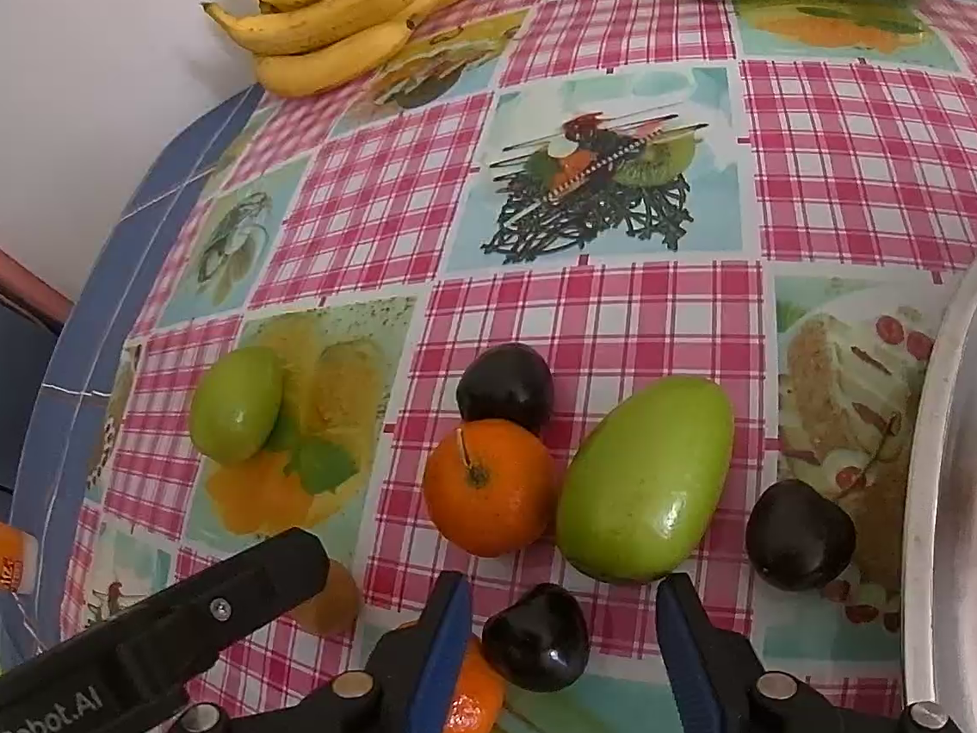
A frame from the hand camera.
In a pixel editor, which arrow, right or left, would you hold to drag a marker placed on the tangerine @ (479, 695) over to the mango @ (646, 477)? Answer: Right
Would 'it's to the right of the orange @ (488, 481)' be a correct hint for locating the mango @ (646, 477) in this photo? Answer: Yes
